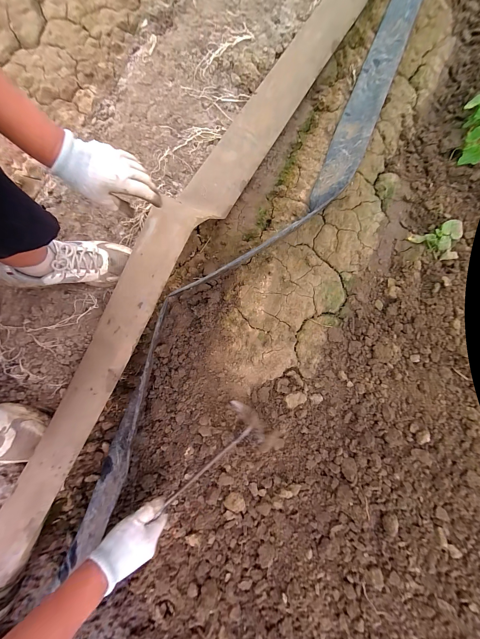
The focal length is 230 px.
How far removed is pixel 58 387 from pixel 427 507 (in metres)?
0.831

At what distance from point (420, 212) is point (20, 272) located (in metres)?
0.976

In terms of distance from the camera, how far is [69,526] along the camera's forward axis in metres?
0.473

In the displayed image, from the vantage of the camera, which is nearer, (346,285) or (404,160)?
(346,285)

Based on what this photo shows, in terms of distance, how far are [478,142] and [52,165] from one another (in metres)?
1.046

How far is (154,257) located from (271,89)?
1.946 feet

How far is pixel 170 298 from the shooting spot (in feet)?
1.816

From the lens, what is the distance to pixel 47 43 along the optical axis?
754 mm

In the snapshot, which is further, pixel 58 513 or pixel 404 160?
pixel 404 160

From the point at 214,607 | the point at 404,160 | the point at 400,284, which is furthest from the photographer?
the point at 404,160

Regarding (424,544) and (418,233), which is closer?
(424,544)

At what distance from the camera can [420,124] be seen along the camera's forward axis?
717mm

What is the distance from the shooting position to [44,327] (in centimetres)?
48.4

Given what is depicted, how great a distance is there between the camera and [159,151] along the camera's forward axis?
583 millimetres

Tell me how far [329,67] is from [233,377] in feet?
3.097

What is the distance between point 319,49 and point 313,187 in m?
0.424

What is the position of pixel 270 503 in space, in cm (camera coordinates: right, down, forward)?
(6.7, 40.4, 50.5)

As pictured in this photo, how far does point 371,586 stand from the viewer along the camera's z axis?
479 millimetres

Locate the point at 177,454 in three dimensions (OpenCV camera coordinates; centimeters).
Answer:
(-13.7, 29.6, 50.6)

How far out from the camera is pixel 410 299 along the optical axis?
1.977 feet

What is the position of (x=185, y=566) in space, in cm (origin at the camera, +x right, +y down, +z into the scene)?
(-11.4, 51.5, 48.0)

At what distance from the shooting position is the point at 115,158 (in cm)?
35.4

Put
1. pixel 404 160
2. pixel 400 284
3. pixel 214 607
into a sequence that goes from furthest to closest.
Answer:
pixel 404 160, pixel 400 284, pixel 214 607
